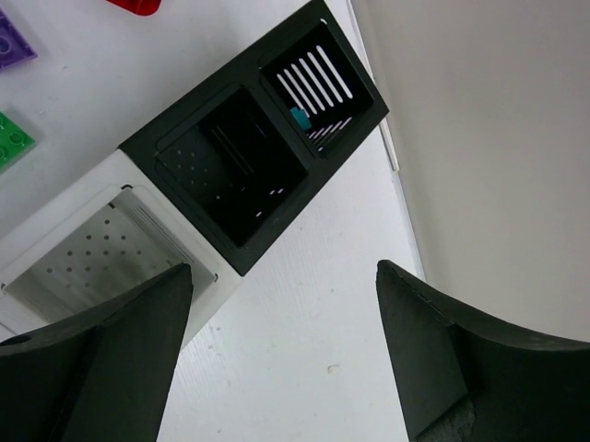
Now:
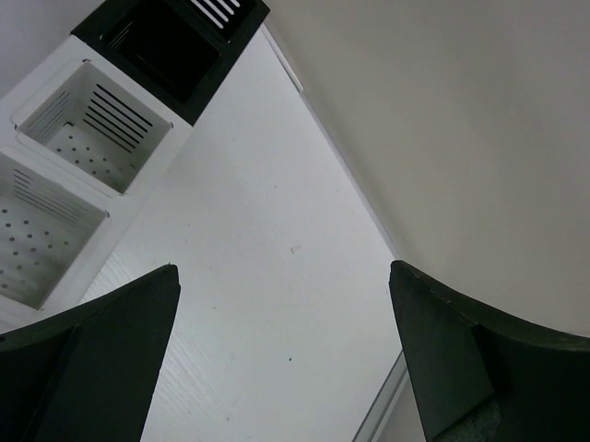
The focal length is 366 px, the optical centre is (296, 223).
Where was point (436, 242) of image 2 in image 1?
hidden
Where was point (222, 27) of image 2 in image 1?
[324, 110]
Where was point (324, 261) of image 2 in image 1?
[362, 384]
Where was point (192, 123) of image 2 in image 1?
[242, 274]
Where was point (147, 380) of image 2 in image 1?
on the gripper
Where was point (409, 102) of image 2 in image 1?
[527, 238]
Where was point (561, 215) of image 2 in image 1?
out of view
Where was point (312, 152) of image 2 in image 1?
[387, 251]
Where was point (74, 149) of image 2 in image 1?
[106, 237]
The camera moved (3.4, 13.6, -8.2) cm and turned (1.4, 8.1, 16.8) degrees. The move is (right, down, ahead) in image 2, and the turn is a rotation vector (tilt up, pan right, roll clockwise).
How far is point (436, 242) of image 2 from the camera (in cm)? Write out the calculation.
Match in image 1: hidden, so can't triangulate
Depth ≈ 63.5 cm
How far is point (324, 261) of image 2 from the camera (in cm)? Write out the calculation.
Match in image 1: (362, 384)
Lens distortion: small
With the camera's turn undone = (362, 384) rotated by (-1.4, -8.1, -16.8) degrees = (355, 372)
Parallax in y = 372 − 261 = 111 px
Pixels from centre = 372 − 223 = 149 px
Depth = (focal length × move down − pixels from centre × move ahead) ÷ parallax = (366 × 13.6 − 149 × (-8.2)) ÷ 111 = (4977.6 − (-1221.8)) ÷ 111 = 6199.4 ÷ 111 = 55.9 cm
